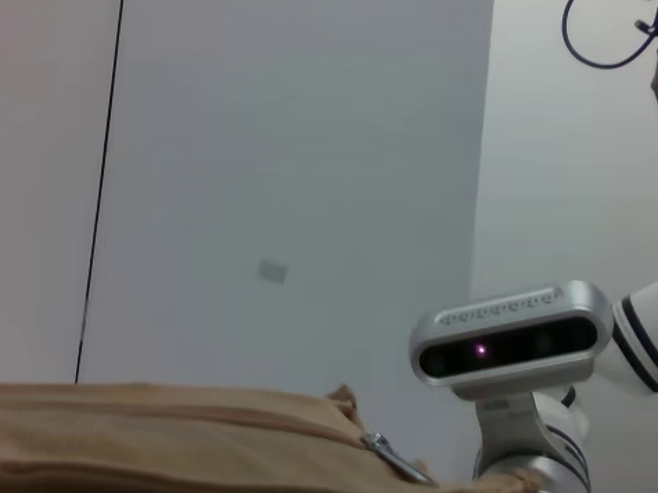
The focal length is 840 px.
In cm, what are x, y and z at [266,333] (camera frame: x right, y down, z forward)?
(-7.2, 10.0, 96.8)

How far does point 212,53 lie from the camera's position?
3.131 feet

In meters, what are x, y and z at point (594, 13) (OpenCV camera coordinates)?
(0.565, -0.500, 1.839)

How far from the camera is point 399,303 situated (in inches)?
37.50

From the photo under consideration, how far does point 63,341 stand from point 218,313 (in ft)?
0.573

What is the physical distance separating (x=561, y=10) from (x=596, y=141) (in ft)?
0.974

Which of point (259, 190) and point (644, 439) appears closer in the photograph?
point (259, 190)

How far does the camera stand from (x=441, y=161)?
932 mm

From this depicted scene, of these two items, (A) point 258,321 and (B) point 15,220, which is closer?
(B) point 15,220

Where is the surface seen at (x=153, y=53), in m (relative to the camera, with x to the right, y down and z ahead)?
(-0.204, -0.225, 0.964)

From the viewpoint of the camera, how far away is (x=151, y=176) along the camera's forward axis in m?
0.971

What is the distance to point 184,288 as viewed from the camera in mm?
974

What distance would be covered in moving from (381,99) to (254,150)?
155mm

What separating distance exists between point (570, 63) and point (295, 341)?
1.176 metres

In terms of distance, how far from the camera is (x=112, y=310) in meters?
0.982

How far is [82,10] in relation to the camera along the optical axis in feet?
2.836

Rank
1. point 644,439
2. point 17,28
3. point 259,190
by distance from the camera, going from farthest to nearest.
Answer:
point 644,439
point 259,190
point 17,28

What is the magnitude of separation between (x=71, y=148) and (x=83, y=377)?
28.5 centimetres

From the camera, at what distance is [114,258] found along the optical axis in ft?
3.214

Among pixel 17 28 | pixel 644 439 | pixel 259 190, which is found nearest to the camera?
pixel 17 28

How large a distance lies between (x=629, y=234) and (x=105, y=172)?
1.273 m

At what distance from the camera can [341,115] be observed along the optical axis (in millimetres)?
942

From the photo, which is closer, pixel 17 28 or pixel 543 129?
pixel 17 28
